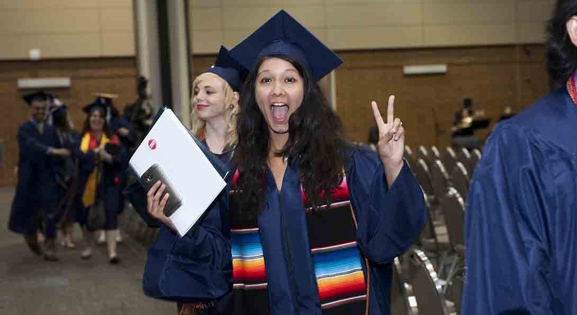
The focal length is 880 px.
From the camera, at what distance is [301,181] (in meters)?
2.49

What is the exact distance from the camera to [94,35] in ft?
63.5

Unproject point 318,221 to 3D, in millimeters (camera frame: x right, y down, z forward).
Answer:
(83, 177, 2461)

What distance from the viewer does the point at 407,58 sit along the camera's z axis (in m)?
19.9

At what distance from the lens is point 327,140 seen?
2.54m

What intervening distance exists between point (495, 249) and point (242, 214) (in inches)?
38.3

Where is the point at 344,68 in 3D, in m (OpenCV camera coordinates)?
(1.27, -2.01, 19.84)

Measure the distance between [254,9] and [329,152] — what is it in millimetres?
14735

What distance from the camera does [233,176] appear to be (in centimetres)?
262

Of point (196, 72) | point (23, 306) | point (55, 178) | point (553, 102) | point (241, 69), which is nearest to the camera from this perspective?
point (553, 102)

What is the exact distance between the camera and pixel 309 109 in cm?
256

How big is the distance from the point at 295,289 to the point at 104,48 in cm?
1761

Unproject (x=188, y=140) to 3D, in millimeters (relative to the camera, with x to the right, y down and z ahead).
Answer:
(-294, -51, 2590)

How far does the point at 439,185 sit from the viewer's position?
27.0 ft

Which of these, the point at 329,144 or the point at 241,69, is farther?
the point at 241,69

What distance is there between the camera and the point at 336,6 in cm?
1925

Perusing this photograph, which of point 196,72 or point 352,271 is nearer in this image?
point 352,271

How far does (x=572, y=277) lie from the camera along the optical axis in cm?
164

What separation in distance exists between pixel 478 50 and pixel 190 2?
26.2 feet

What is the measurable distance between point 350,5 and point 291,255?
57.0 ft

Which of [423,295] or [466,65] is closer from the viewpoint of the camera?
[423,295]

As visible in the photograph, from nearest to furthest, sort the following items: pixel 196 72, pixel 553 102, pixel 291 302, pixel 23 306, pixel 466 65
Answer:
1. pixel 553 102
2. pixel 291 302
3. pixel 23 306
4. pixel 196 72
5. pixel 466 65

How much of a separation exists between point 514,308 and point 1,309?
595cm
